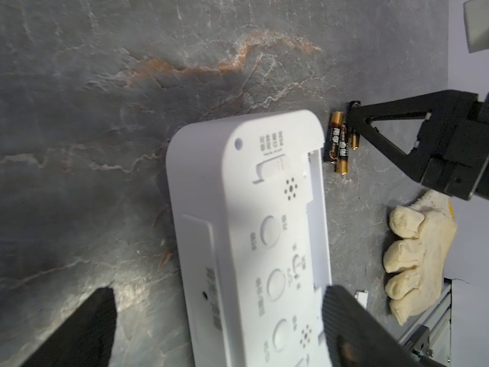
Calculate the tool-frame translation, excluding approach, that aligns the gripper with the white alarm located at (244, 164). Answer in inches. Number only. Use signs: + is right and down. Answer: 0.5, -1.3
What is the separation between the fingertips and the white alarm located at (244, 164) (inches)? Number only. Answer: 1.9
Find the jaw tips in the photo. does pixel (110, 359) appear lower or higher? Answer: lower
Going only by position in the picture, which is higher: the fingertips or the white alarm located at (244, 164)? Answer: the white alarm located at (244, 164)
